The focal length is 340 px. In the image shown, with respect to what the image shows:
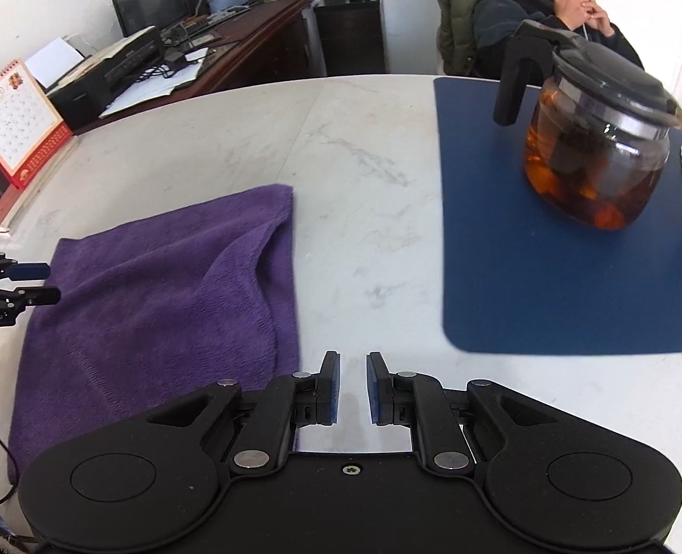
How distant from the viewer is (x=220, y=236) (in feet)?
0.915

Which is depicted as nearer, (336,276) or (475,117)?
(336,276)

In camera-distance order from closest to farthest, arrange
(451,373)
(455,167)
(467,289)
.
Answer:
(451,373) < (467,289) < (455,167)

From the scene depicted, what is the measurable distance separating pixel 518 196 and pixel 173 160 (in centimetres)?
40.3

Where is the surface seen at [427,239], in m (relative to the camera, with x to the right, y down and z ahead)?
(0.066, -0.029, 0.254)

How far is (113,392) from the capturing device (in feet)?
0.687

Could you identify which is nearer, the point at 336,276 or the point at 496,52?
the point at 336,276

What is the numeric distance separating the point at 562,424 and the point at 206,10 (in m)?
2.070

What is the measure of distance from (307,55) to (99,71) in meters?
1.239

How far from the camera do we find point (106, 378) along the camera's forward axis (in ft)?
0.712

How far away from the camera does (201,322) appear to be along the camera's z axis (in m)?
0.234

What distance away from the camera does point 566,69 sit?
16.8 cm

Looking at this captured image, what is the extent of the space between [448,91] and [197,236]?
353mm

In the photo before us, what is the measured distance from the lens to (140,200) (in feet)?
1.155

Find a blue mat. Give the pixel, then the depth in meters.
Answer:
(550, 264), 0.224 meters

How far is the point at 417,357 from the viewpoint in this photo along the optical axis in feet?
0.672

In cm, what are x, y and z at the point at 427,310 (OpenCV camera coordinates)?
(5.8, 2.2, 22.2)

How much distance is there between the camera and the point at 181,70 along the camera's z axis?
27.80 inches
